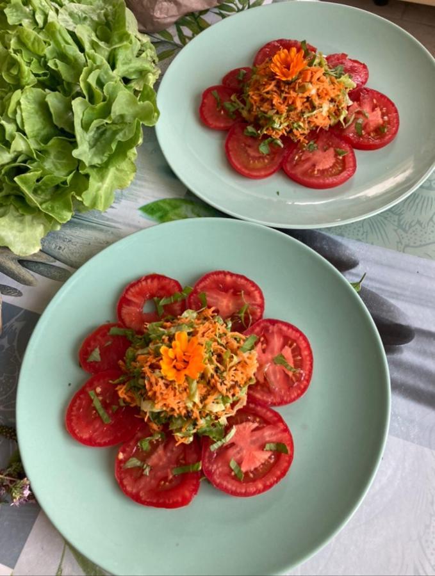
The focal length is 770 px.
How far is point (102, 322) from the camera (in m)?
0.607
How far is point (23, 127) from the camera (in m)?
0.591
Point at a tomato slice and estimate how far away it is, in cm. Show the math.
Position in the image: (250, 452)
Edges: (219, 489), (280, 416)
Size in the image = sqrt((280 - 219)**2 + (489 - 416)**2) = 95 px
Physical size ~ 6.8 cm
Distance from the camera = focal length * physical size / size in the image = 770 * 6.8 / 95 = 55.1 cm
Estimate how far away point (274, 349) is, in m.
0.584
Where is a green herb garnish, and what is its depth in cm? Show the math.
Position in the image: (172, 299)
Edges: (155, 307), (192, 288)
Size in the image = sqrt((192 - 155)**2 + (307 - 288)**2) = 42 px
Physical size ~ 3.2 cm
Distance from the camera = focal length * physical size / size in the image = 770 * 3.2 / 42 = 58.7 cm
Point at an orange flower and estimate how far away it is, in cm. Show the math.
Position in the image: (182, 358)
Edges: (173, 379), (193, 336)
Size in the image = sqrt((193 - 173)**2 + (379 - 336)**2) = 47 px
Physical size ~ 3.3 cm
Distance from the camera = focal length * physical size / size in the image = 770 * 3.3 / 47 = 54.1 cm
